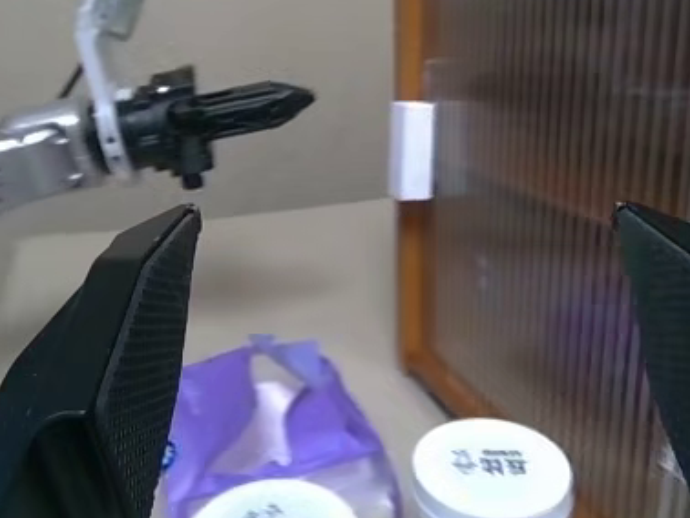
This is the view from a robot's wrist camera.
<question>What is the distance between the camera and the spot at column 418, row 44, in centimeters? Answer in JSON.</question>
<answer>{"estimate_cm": 40.4}</answer>
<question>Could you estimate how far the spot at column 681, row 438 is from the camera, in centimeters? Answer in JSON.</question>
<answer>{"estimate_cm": 8.9}</answer>
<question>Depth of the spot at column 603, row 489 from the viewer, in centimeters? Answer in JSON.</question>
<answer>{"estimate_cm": 30.5}</answer>
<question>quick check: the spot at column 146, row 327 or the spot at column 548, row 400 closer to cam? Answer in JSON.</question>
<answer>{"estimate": "spot at column 146, row 327"}</answer>
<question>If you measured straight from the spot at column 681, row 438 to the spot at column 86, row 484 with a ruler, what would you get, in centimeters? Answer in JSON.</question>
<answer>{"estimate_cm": 6.8}</answer>
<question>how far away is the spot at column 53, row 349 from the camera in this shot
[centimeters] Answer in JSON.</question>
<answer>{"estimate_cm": 7.6}</answer>
